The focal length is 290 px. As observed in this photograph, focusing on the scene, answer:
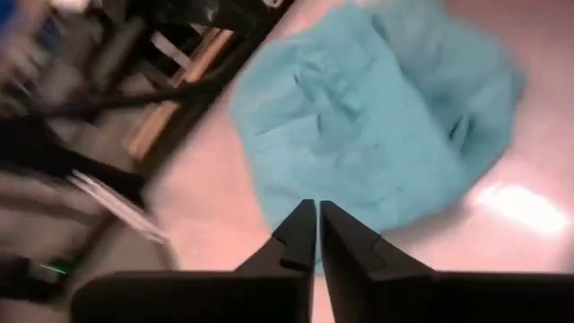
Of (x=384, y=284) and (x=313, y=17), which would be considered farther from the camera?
(x=313, y=17)

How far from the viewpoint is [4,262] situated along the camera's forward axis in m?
0.466

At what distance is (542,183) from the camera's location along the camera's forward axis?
0.713ft

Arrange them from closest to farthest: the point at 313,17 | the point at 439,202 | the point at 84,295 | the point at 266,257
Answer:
the point at 84,295 → the point at 266,257 → the point at 439,202 → the point at 313,17

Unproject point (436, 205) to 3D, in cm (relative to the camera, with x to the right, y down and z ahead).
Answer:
(10.5, 3.0, 20.6)

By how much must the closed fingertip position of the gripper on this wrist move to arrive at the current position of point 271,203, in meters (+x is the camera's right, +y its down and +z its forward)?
(-0.027, 0.019, 0.163)

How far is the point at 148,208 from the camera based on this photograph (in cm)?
48.8

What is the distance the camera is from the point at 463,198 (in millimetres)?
242

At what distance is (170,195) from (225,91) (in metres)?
0.193

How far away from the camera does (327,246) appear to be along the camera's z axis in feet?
0.293

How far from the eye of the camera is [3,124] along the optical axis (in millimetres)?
358

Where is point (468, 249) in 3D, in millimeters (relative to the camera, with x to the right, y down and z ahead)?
(141, 68, 226)

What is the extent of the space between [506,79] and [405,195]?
14.8 cm

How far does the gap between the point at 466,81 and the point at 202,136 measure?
1.241 feet

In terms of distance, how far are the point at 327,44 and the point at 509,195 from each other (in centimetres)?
21.1

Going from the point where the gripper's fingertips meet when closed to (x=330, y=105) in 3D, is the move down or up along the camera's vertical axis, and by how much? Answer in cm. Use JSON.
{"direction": "up", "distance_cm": 7.3}

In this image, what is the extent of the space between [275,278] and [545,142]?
0.280 metres

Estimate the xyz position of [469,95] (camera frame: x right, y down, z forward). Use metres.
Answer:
(0.167, -0.062, 0.267)

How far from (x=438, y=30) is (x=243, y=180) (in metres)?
0.287

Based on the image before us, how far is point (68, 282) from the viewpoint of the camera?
20.14 inches

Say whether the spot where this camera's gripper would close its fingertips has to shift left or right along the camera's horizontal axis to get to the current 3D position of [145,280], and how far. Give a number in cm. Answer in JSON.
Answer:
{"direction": "left", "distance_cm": 2.8}

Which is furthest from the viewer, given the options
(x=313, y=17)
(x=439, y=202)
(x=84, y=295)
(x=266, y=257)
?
(x=313, y=17)

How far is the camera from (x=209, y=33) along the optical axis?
54.5 centimetres

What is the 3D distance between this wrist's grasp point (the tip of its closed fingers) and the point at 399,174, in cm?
13.5

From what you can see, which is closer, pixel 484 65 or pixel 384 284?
pixel 384 284

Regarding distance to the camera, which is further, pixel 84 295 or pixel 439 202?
pixel 439 202

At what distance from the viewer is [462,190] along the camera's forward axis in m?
0.200
